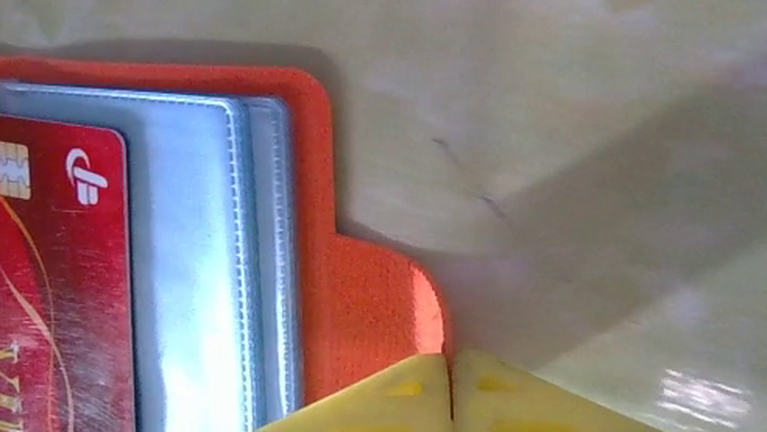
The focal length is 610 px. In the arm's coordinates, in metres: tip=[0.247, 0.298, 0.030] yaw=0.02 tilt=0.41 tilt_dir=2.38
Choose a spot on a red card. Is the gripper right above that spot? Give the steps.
Red card: pixel (31, 192)
Going straight down, the gripper lands at: (478, 335)
Offset right in the picture ≈ -0.089 m
Offset up in the picture ≈ 0.026 m
Picture right, in the arm's axes = (cos(yaw), sin(yaw)) = (cos(0.02), sin(0.02)) = (1.000, 0.020)
Picture up, in the arm's axes = (-sin(yaw), cos(yaw)) = (-0.020, 1.000)
Move = offset right * picture right + offset up * picture up = -0.089 * (1.000, 0.020) + 0.026 * (-0.020, 1.000) = (-0.090, 0.024) m
Goal = tip + move = (0.247, 0.298) + (-0.090, 0.024) = (0.157, 0.322) m
Distance to move = sqrt((-0.090)^2 + 0.024^2) = 0.093 m
Lined up (within 0.02 m)? 0.093 >= 0.02, so no
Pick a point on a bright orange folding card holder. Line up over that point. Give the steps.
Bright orange folding card holder: pixel (370, 303)
Going straight down, the gripper lands at: (478, 335)
Offset right in the picture ≈ -0.020 m
Offset up in the picture ≈ 0.005 m
Picture right, in the arm's axes = (cos(yaw), sin(yaw)) = (cos(0.02), sin(0.02)) = (1.000, 0.020)
Picture up, in the arm's axes = (-sin(yaw), cos(yaw)) = (-0.020, 1.000)
Move = offset right * picture right + offset up * picture up = -0.020 * (1.000, 0.020) + 0.005 * (-0.020, 1.000) = (-0.020, 0.005) m
Goal = tip + move = (0.247, 0.298) + (-0.020, 0.005) = (0.227, 0.303) m
Distance to move = sqrt((-0.020)^2 + 0.005^2) = 0.021 m
Already lined up (within 0.02 m)? 0.021 >= 0.02, so no
